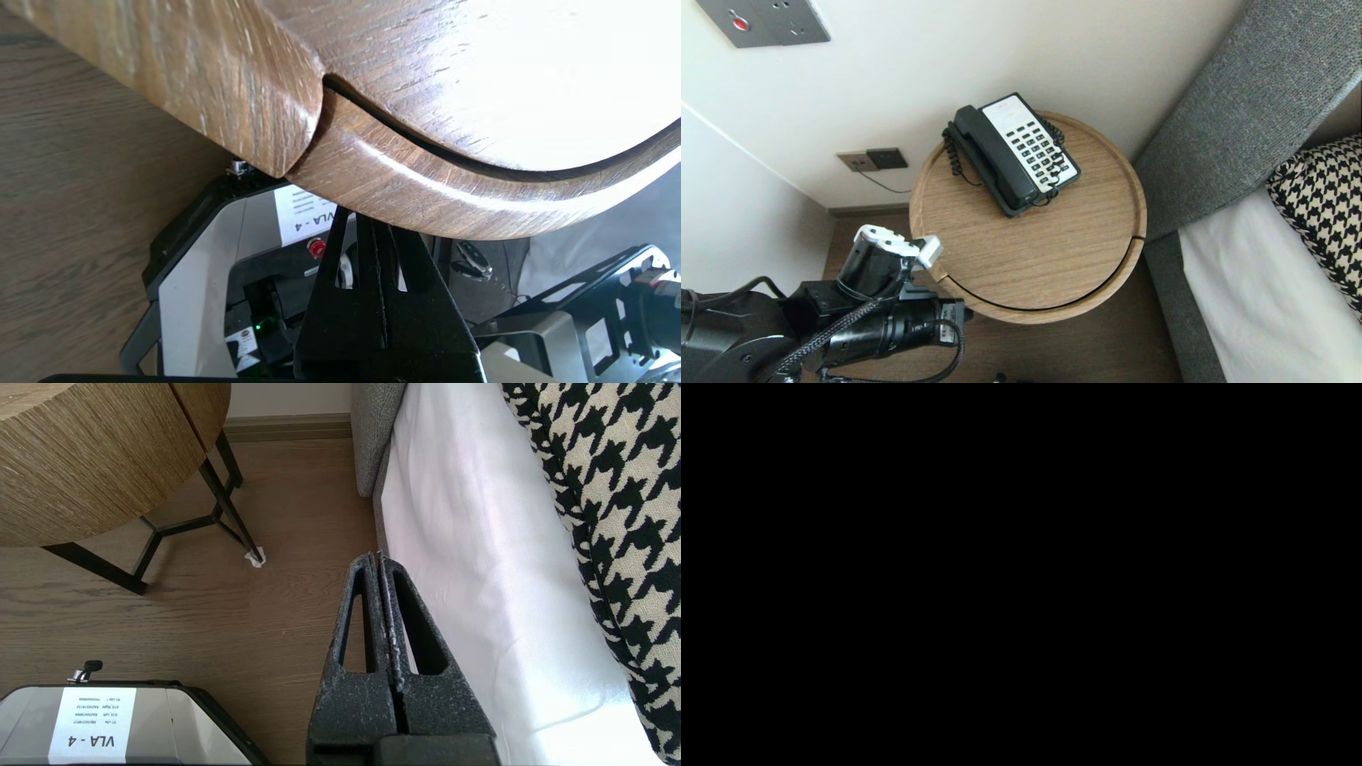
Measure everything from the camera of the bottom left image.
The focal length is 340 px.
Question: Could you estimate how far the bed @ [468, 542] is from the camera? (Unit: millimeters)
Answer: 206

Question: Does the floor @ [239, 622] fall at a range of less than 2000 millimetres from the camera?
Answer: Yes

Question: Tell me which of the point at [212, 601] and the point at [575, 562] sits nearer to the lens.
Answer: point at [575, 562]

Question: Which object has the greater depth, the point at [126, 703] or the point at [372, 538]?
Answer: point at [372, 538]

